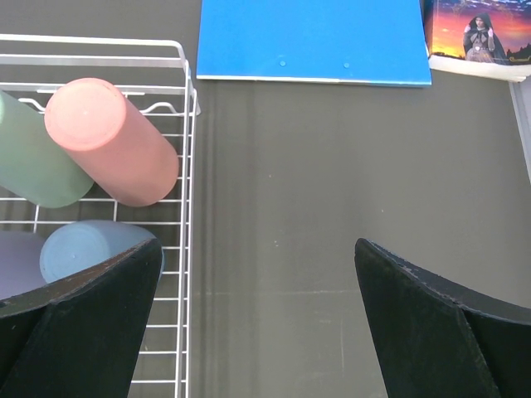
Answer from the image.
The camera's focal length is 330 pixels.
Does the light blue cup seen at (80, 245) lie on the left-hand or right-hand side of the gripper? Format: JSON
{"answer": "left"}
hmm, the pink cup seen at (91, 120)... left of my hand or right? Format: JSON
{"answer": "left"}
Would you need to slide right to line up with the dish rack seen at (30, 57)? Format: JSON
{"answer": false}
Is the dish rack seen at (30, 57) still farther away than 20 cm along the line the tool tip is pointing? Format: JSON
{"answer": true}
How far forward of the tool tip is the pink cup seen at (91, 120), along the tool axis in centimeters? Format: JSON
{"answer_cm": 11.9}
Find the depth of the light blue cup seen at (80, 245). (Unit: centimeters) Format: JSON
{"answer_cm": 23.9}
